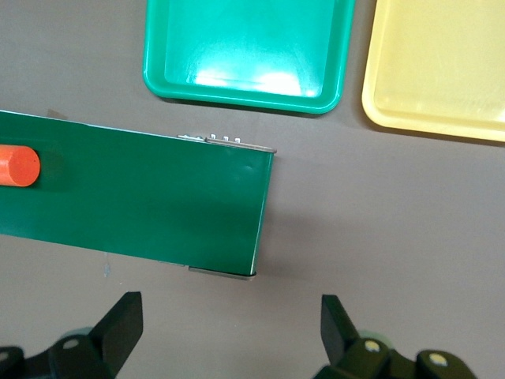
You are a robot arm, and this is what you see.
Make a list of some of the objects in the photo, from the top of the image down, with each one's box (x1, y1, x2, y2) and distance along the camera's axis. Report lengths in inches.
yellow plastic tray: [362, 0, 505, 141]; 15.3 in
green plastic tray: [144, 0, 354, 114]; 15.6 in
green plastic tray: [0, 112, 274, 276]; 14.0 in
orange cylinder: [0, 144, 40, 187]; 13.1 in

